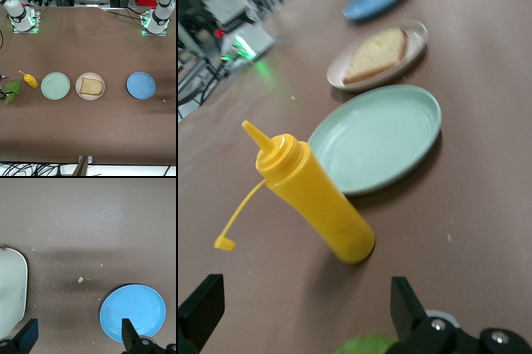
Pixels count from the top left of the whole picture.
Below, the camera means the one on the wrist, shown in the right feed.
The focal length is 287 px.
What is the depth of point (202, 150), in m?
0.721
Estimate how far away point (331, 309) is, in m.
0.274
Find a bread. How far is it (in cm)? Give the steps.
Pixel: (376, 55)
Endpoints: (346, 70), (407, 39)
Apparent size = sqrt((407 - 346)**2 + (70 - 39)**2) = 68 px
Real size ~ 12.6 cm
Distance = focal length * real size / apparent size = 287 * 12.6 / 68 = 53.2 cm
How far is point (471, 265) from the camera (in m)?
0.238
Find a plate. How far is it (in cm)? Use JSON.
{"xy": [415, 33], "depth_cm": 53.3}
